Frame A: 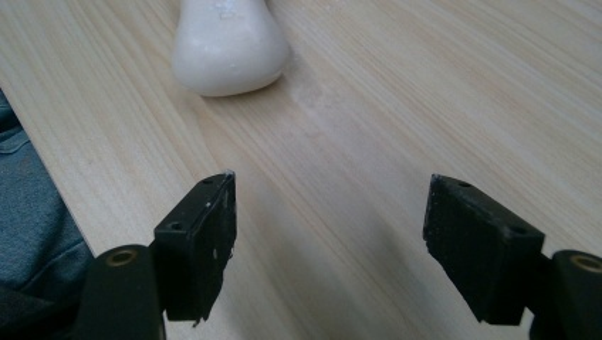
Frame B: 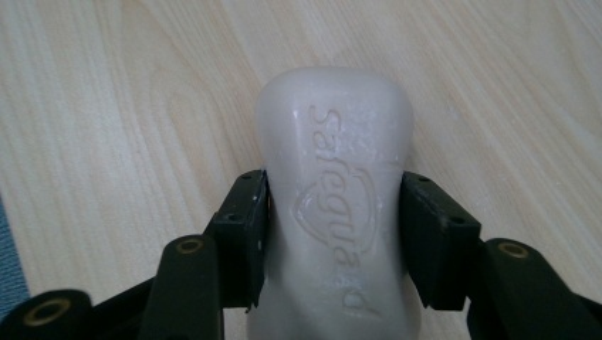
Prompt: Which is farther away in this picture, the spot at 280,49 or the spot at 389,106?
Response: The spot at 280,49

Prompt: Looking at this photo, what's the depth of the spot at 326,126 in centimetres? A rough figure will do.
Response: Roughly 7 centimeters

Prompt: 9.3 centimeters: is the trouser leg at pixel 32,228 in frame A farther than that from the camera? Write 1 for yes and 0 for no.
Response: 1

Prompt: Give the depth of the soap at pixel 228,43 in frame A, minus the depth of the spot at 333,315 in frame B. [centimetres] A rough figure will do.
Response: 6 centimeters

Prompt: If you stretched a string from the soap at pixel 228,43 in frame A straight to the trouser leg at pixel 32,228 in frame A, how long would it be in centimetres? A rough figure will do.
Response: Roughly 20 centimeters

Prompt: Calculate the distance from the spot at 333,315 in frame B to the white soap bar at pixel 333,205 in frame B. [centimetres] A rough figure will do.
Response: Roughly 2 centimeters

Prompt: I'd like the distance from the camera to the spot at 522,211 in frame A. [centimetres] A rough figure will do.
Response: Roughly 13 centimeters

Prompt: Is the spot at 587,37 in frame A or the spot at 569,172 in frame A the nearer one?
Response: The spot at 569,172 in frame A

